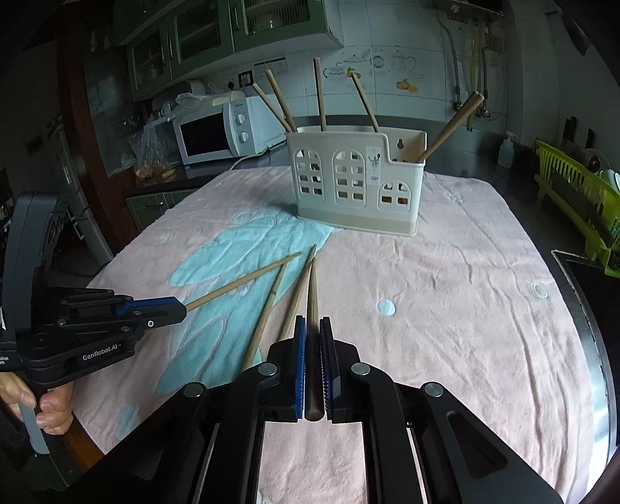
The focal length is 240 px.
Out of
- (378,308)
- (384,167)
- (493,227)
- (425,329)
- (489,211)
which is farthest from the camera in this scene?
(489,211)

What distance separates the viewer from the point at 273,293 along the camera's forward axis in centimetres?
26.0

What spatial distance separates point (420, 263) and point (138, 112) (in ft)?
5.431

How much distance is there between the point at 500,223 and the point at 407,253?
232 millimetres

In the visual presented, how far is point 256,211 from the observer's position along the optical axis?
0.431 m

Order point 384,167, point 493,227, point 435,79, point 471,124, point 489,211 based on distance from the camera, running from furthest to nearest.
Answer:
point 471,124, point 435,79, point 489,211, point 493,227, point 384,167

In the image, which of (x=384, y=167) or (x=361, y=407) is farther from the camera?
(x=384, y=167)

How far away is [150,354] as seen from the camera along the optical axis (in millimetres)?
207

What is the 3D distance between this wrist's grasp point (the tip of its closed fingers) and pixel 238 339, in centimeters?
12.1

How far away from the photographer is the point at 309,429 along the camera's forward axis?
149mm

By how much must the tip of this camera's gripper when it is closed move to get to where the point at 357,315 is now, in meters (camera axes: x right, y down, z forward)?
(0.047, 0.015, 0.100)

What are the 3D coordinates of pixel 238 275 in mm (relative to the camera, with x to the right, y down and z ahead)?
(-91, 14, 298)

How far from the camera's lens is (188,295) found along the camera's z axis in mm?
275

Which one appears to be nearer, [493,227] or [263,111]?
[493,227]

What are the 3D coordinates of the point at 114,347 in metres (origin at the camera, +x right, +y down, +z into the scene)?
(-0.118, 0.051, 0.103)

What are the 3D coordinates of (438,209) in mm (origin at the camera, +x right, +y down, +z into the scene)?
(231, -96, 373)

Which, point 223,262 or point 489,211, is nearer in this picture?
point 223,262

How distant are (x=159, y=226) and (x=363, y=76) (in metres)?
1.016

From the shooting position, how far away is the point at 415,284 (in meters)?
0.249

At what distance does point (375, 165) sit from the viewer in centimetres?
27.5

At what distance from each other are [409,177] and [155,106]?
147.8 centimetres

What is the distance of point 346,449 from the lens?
5.25 inches

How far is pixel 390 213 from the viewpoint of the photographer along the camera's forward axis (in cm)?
31.1

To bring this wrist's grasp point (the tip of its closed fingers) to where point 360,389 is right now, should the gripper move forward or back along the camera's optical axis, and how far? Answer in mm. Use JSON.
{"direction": "back", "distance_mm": 58}

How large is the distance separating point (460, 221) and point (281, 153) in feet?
2.588

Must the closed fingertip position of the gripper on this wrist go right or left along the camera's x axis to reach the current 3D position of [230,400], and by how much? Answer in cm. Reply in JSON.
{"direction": "left", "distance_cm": 2.5}

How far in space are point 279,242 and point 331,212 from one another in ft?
0.295
